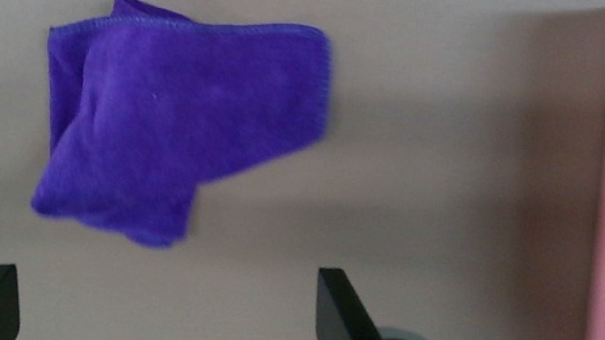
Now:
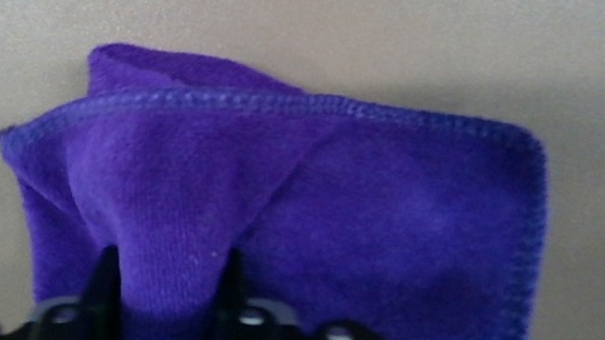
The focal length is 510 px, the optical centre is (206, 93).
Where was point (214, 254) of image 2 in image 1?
[150, 98]
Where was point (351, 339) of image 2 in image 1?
on the gripper
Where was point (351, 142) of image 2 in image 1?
[224, 58]
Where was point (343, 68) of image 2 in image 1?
[227, 22]
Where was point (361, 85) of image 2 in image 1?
[235, 31]
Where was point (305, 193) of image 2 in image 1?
[199, 81]
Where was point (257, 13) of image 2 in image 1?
out of view
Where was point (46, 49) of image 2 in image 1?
out of view
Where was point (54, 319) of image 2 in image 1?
on the gripper
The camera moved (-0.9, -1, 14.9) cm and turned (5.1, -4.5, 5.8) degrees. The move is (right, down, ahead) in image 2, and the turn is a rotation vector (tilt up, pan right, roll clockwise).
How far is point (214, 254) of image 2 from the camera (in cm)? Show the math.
In image 1: (150, 98)
Lens distortion: small
Without the rotation = (150, 98) rotated by (-5.1, 4.5, -5.8) degrees = (193, 147)
Disparity in y = 147 - 254 = -107 px
Pixels from centre = 147 - 93 = 54 px
Depth = (focal length · move down - pixels from centre · move ahead) / disparity = (510 · (-1) - 54 · 14.9) / (-107) = (-510 - 804.6) / (-107) = -1314.6 / (-107) = 12.3 cm
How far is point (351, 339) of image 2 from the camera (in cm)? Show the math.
In image 1: it moves with the camera, so can't triangulate
Depth by eye ≈ 10.6 cm
